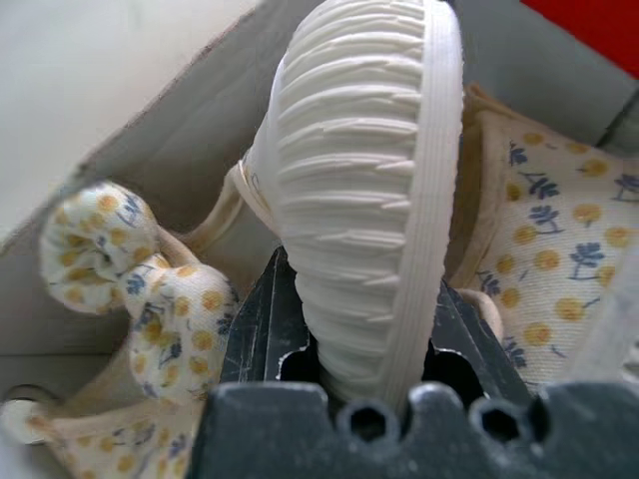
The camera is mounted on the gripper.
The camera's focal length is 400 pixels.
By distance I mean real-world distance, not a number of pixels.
distance from the spot at column 124, row 190 to the spot at column 266, row 446?
Answer: 8.5 cm
Tell me how far into the scene the spot at column 512, row 185 sits, measured from the camera.
Answer: 11.2 cm
Could you figure out which of the spot at column 558, row 303 and the spot at column 337, row 23 is farther away?
Answer: the spot at column 558, row 303
How far off is the spot at column 127, row 434 from whoever took this picture?
Answer: 12.1 cm
